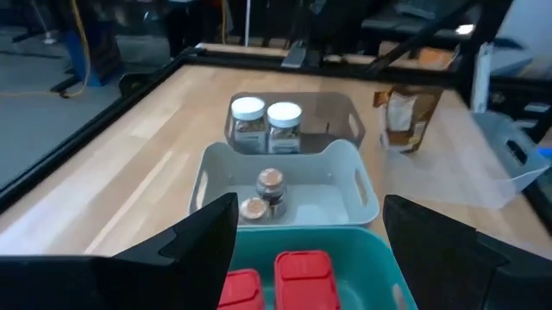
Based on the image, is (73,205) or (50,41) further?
(50,41)

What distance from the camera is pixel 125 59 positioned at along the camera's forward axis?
3069 mm

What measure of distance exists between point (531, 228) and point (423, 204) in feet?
0.441

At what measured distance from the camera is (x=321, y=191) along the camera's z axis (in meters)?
0.411

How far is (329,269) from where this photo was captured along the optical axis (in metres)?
0.230

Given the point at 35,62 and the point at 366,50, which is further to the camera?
the point at 35,62

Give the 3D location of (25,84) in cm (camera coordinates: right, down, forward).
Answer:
(-238.2, -69.1, 260.0)

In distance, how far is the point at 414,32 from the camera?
923 millimetres

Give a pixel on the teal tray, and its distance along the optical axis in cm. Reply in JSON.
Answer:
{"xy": [310, 234], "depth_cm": 26.9}

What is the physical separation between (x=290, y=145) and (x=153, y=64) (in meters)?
3.101

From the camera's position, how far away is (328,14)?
2.065ft

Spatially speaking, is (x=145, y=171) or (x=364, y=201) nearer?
(x=364, y=201)

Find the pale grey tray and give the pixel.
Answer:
(362, 194)

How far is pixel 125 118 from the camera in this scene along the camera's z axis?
0.559 metres

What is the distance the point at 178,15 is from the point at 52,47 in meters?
2.058

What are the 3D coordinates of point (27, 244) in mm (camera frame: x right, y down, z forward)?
(-307, 105, 338)

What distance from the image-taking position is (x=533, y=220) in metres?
0.379

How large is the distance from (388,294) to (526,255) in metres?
0.213

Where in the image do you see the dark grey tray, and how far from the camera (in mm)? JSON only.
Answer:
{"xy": [341, 108], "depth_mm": 486}

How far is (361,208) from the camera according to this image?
1.073ft
